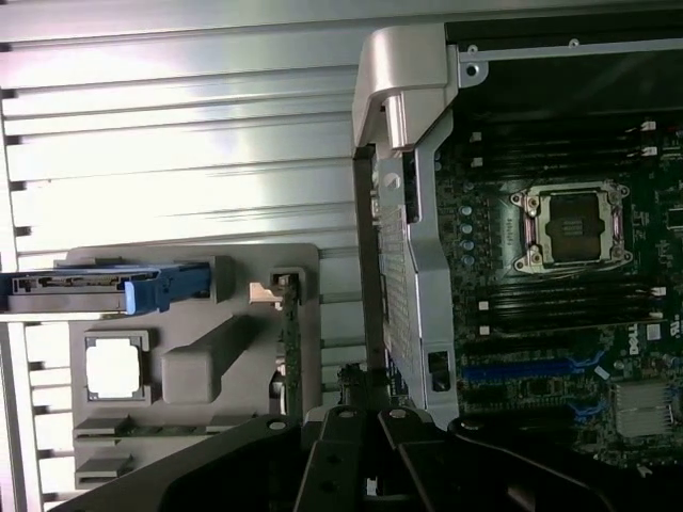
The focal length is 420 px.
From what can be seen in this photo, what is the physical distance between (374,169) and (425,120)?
13.4 centimetres

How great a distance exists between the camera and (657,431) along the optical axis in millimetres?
353

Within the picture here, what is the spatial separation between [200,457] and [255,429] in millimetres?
15

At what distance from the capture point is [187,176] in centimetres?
36.7

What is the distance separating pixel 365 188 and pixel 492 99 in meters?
0.12

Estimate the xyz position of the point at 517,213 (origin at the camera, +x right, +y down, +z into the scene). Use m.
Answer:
(0.147, -0.040, 0.348)

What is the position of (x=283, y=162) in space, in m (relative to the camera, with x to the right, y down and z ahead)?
(-0.050, -0.086, 0.366)

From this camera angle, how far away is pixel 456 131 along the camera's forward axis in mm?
339

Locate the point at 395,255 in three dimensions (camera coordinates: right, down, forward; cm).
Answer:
(3.4, -0.4, 26.1)

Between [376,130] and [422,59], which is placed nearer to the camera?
[422,59]

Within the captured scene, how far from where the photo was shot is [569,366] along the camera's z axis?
1.154 ft

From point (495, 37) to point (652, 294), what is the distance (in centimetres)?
27.1

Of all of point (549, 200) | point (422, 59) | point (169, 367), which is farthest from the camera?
point (549, 200)

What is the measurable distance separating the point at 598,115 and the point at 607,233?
97 millimetres

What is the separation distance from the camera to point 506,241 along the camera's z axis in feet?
1.14

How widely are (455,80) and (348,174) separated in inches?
6.76

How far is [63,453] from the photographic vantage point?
37.3 centimetres

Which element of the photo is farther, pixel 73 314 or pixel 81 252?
pixel 81 252

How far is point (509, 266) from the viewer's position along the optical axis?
35.0 cm

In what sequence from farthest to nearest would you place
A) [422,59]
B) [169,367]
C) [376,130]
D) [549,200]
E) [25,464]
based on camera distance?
[25,464], [549,200], [376,130], [169,367], [422,59]

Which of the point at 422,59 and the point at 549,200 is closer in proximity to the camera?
the point at 422,59

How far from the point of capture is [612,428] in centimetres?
35.8

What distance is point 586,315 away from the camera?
35.3 centimetres
